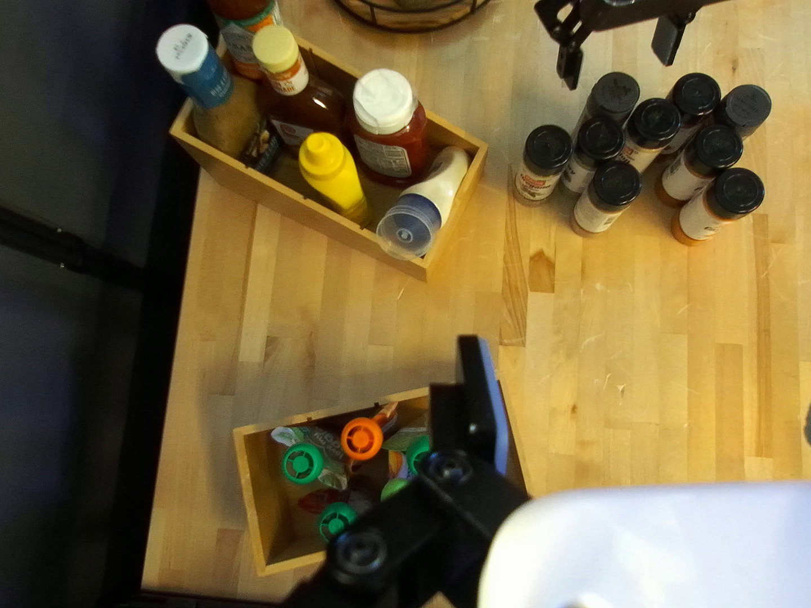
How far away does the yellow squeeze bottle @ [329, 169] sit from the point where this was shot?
523 mm
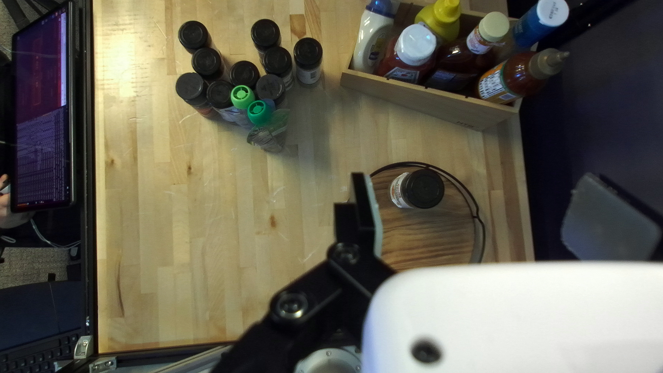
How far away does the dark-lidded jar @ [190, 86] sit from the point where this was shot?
538 mm
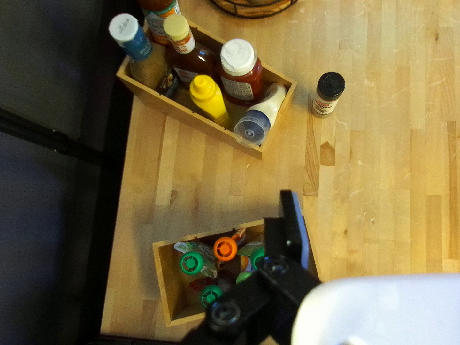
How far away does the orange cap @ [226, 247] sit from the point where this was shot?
458 mm
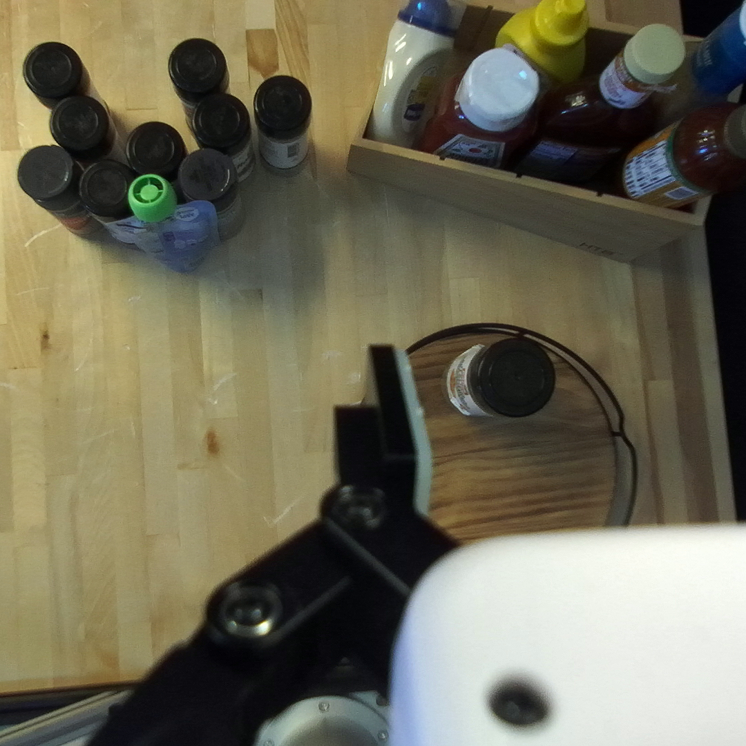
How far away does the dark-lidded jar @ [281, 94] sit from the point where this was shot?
555 mm
